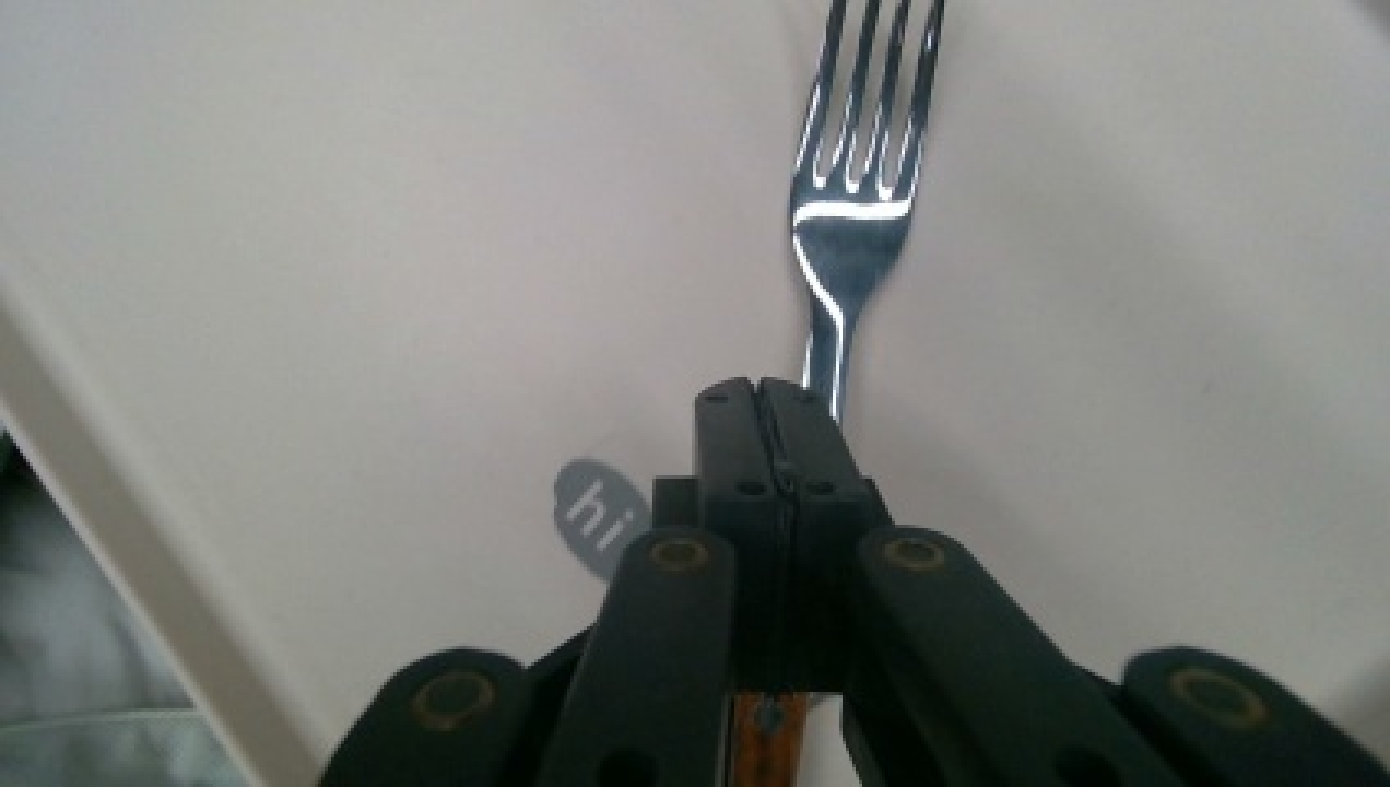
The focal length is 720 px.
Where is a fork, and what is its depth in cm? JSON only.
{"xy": [850, 201], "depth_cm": 14.5}
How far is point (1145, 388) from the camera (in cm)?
13.8
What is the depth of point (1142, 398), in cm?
13.8
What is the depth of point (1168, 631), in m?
0.136
